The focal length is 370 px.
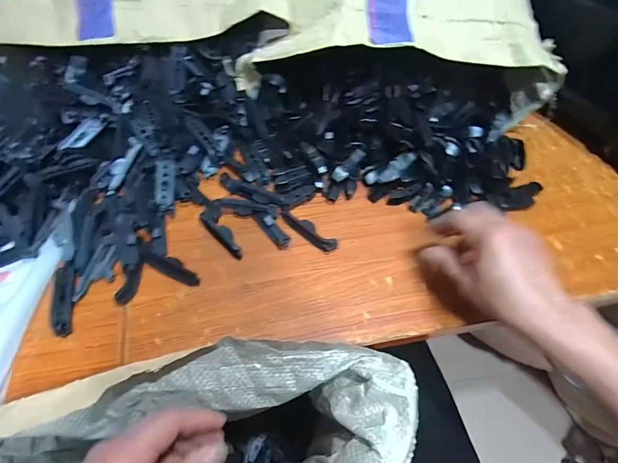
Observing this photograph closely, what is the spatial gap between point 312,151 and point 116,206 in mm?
236

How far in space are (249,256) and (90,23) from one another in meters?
0.378

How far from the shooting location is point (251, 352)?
0.353 metres

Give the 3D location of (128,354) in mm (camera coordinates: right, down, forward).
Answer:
(-174, 119, 358)

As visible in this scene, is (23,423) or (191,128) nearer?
(23,423)

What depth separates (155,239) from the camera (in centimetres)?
41.6

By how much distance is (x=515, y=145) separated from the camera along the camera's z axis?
51.6 centimetres

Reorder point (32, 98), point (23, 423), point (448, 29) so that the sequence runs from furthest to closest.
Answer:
point (32, 98) → point (448, 29) → point (23, 423)

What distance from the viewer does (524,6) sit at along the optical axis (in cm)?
46.0

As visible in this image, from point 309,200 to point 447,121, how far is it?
20.7 centimetres

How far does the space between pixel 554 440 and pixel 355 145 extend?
2.846 ft

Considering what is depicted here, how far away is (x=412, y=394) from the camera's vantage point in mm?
329

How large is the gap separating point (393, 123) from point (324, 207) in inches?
5.50

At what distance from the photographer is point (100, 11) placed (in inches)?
19.08

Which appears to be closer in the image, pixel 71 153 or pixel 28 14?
pixel 71 153

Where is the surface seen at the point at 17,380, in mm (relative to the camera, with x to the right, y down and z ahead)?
(-267, 136, 340)

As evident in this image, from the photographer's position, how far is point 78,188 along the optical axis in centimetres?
42.5

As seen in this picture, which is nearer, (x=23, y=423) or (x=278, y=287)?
(x=23, y=423)

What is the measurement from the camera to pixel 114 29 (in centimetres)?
49.1

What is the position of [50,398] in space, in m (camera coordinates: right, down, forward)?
(-0.217, 0.140, 0.311)

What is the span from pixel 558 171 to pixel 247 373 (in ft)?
1.558

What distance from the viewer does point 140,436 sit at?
246 millimetres

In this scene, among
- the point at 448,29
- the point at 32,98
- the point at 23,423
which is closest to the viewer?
the point at 23,423
